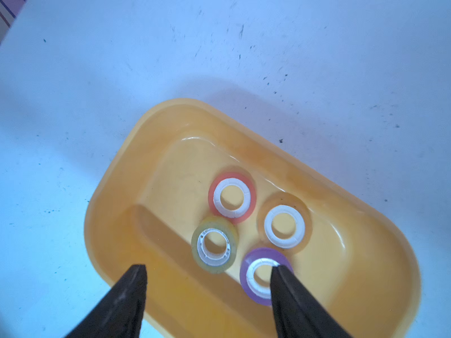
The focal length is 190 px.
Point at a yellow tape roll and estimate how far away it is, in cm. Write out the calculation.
Pixel: (212, 262)
Opposite edges: (191, 241), (236, 247)
Span in pixels = √((236 - 191)² + (247 - 241)²) = 45 px
True span ≈ 4.5 cm
Depth = focal length · true span / span in pixels = 190 · 4.5 / 45 = 19.0 cm
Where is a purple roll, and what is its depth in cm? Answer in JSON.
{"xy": [263, 256], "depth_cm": 19.0}
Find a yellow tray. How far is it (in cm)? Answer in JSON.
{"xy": [355, 266], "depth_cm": 18.2}
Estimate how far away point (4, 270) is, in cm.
23.6
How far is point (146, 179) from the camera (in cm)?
22.3
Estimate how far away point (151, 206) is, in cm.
22.0
